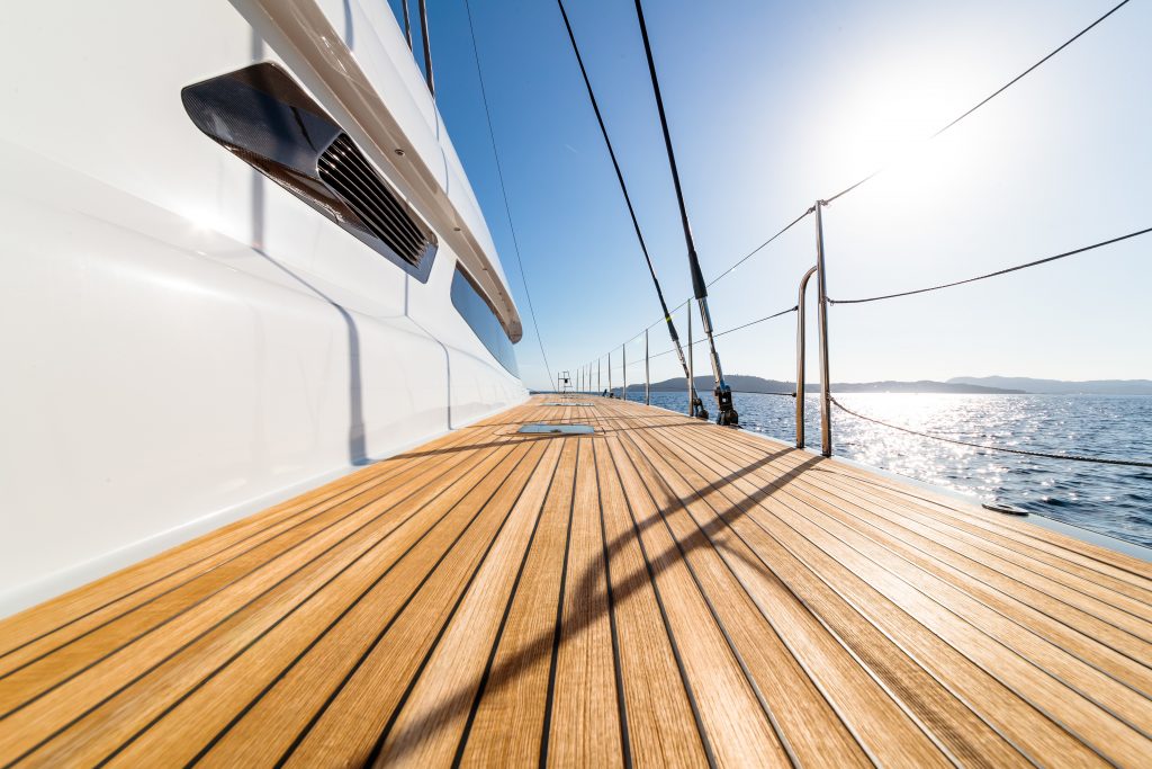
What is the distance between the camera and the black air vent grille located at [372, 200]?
~137.3 cm
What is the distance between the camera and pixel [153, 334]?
~61.3 cm
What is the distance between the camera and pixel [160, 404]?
~61.2 cm
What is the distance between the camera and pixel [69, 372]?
~55.1 cm
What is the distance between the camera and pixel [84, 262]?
~57.2 cm
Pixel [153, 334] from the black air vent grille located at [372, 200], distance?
~89.0 cm
